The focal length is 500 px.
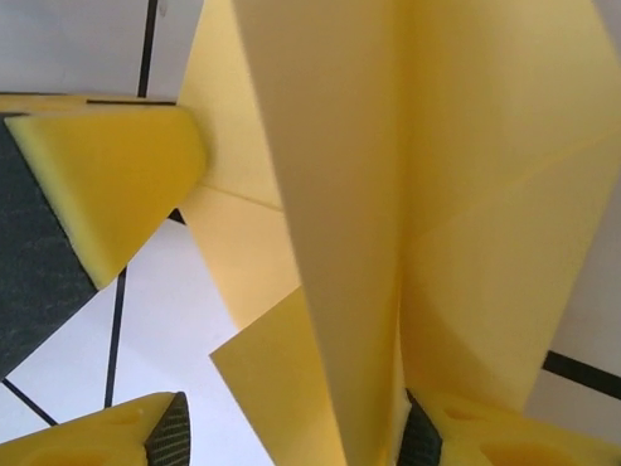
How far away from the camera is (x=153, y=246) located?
14.8 cm

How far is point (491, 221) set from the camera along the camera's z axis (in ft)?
0.286

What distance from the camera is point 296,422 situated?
0.088 metres

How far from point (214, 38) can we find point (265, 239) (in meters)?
0.050

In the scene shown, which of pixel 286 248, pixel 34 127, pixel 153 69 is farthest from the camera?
pixel 153 69

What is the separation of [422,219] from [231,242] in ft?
0.179

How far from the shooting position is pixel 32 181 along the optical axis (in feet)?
0.277

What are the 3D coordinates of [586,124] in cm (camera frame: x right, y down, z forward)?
(4.4, -1.8, 8.2)

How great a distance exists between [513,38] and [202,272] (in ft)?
0.311

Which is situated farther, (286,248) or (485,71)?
(286,248)

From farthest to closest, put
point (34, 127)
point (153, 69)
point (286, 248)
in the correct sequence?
1. point (153, 69)
2. point (286, 248)
3. point (34, 127)

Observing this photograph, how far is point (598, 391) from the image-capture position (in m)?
0.091

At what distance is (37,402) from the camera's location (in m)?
0.194

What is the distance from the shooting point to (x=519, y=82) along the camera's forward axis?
0.084 m

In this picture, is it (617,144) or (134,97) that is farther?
(134,97)

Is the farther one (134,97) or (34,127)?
(134,97)

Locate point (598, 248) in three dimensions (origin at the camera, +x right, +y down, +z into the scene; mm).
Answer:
(50, 3, 89)

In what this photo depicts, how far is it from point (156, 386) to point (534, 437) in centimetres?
11.7

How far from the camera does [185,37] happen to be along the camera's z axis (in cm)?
13.2

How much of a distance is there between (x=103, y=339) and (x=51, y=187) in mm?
95

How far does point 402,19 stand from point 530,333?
0.058 meters

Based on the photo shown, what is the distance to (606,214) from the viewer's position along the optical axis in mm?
88

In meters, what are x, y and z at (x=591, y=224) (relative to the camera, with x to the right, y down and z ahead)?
(0.047, -0.001, 0.086)
